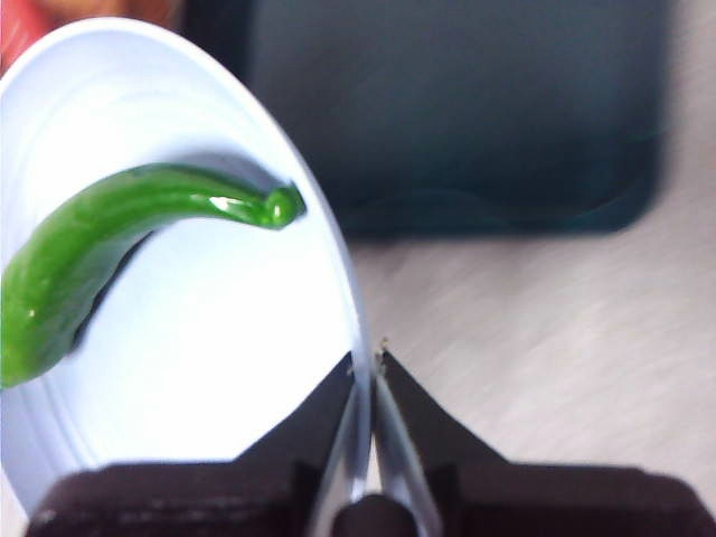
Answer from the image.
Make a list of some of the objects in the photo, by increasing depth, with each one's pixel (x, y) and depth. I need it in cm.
- green chili pepper: [52, 284], 16.7 cm
- dark tray: [411, 116], 24.4 cm

